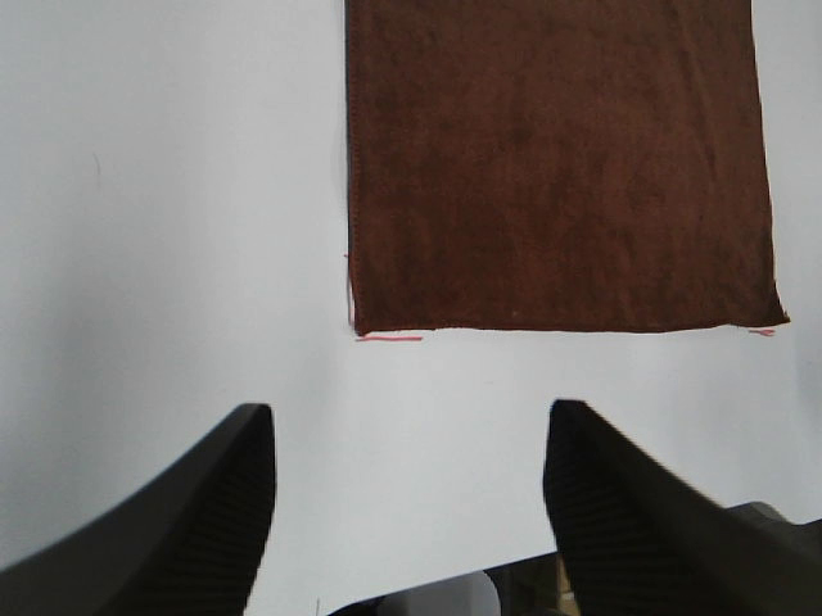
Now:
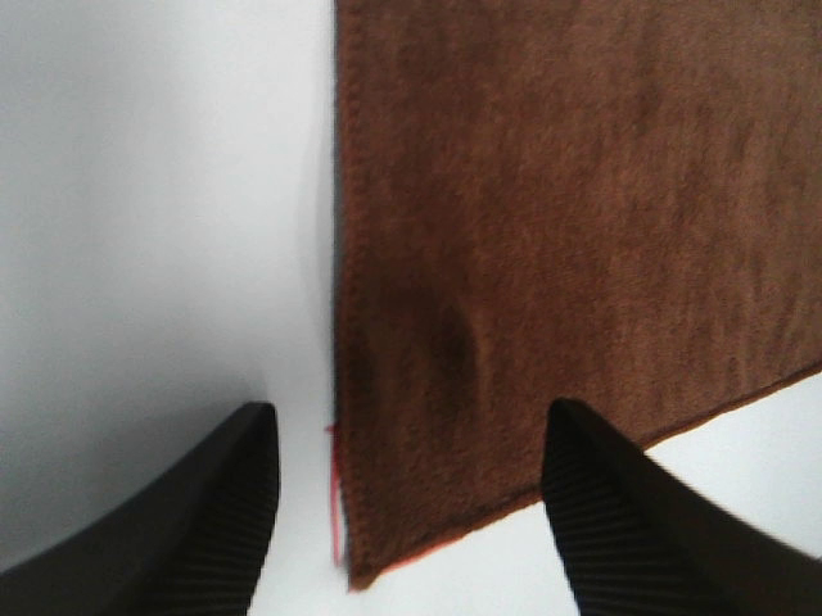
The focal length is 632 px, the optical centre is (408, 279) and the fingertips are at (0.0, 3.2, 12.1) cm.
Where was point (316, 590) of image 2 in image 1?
[339, 333]
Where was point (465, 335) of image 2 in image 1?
[415, 228]
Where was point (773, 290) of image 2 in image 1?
[648, 260]
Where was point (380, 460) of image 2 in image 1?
[371, 276]
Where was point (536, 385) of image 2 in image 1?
[460, 268]
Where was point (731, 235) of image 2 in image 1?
[600, 217]
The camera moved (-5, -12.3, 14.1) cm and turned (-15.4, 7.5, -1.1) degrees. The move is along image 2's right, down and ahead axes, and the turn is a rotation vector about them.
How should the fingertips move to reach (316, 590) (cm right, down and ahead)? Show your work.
Match in image 1: (339, 333)
Lens distortion: small
Without the rotation = (339, 333) rotated by (15.4, -7.5, 1.1) degrees = (252, 158)
Parallax in y = 158 - 590 = -432 px
Pixels from centre = 158 - 279 = -121 px
Depth = (focal length * move down - pixels from centre * move ahead) / parallax = (632 * (-12.3) - (-121) * 14.1) / (-432) = (-7773.6 - (-1706.1)) / (-432) = -6067.5 / (-432) = 14.0 cm
Right of the camera = (x - centre x) * depth / focal length = (316 - 408) * 14.0 / 632 = -2.0 cm
Down from the camera = (y - centre y) * depth / focal length = (590 - 279) * 14.0 / 632 = 6.9 cm
Offset = (right, down, depth) - fingertips = (-2.0, 6.9, 14.0) - (0.0, 3.2, 12.1) = (-2.0, 3.7, 1.9) cm
Would closing now pinch that exact spot? no
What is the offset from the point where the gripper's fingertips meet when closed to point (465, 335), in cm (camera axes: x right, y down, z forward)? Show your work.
Match in image 1: (415, 228)
Lens distortion: small
Without the rotation = (415, 228) rotated by (15.4, -7.5, 1.1) degrees = (332, 47)
Parallax in y = 47 - 335 = -288 px
Pixels from centre = 47 - 279 = -232 px
Depth = (focal length * move down - pixels from centre * move ahead) / parallax = (632 * (-12.3) - (-232) * 14.1) / (-288) = (-7773.6 - (-3271.2)) / (-288) = -4502.4 / (-288) = 15.6 cm
Right of the camera = (x - centre x) * depth / focal length = (465 - 408) * 15.6 / 632 = 1.4 cm
Down from the camera = (y - centre y) * depth / focal length = (335 - 279) * 15.6 / 632 = 1.4 cm
Offset = (right, down, depth) - fingertips = (1.4, 1.4, 15.6) - (0.0, 3.2, 12.1) = (1.4, -1.8, 3.5) cm
Would closing now pinch that exact spot? no
